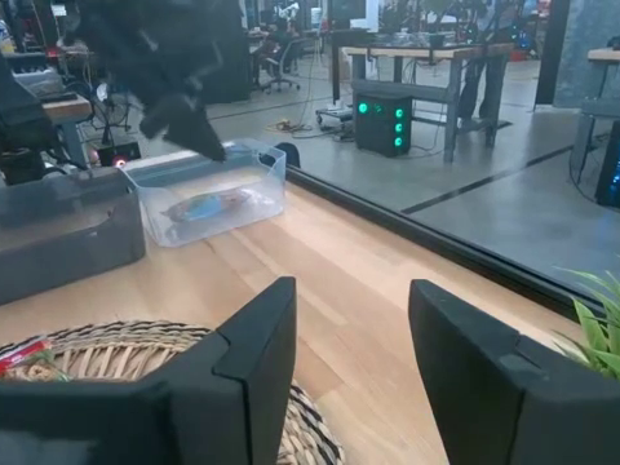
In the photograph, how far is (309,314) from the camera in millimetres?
370

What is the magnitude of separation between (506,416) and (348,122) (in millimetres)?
4355

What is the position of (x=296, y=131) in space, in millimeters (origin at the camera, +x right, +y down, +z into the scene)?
(-142, -1093, 4463)

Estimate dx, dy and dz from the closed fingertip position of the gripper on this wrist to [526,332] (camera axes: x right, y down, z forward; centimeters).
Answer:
(16.2, 6.3, 22.0)

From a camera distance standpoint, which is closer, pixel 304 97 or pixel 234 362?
pixel 234 362

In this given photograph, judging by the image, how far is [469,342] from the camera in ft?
0.236

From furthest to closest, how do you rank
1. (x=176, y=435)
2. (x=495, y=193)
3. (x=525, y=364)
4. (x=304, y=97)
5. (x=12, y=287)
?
(x=304, y=97) → (x=495, y=193) → (x=12, y=287) → (x=525, y=364) → (x=176, y=435)

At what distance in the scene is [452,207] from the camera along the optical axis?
2542mm

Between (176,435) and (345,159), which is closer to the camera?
(176,435)

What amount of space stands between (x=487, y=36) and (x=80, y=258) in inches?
148.69

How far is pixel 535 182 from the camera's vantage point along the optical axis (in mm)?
2832

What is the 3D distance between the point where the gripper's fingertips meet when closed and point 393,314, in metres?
0.267

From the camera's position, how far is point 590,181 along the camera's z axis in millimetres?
2791

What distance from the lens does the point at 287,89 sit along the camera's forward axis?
5.160 metres

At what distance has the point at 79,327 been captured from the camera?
362mm

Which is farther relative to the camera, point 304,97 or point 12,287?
point 304,97

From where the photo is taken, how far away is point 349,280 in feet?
1.361

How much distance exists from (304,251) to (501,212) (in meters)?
2.292

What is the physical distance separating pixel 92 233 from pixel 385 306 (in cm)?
31.0

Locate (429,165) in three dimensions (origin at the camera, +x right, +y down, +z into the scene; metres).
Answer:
(0.942, -0.524, 3.249)

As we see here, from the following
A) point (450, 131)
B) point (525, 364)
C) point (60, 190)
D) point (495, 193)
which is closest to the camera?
point (525, 364)

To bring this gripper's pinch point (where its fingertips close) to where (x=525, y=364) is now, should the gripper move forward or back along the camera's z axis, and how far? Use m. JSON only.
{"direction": "back", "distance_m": 0.047}

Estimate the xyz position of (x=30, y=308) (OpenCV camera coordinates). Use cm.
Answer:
(-27.2, 7.3, 40.3)

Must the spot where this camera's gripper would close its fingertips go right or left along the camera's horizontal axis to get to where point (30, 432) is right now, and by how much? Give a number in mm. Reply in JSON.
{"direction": "left", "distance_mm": 34}

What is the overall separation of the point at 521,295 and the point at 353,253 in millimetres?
174

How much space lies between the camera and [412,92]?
3388 millimetres

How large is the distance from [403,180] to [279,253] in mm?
2641
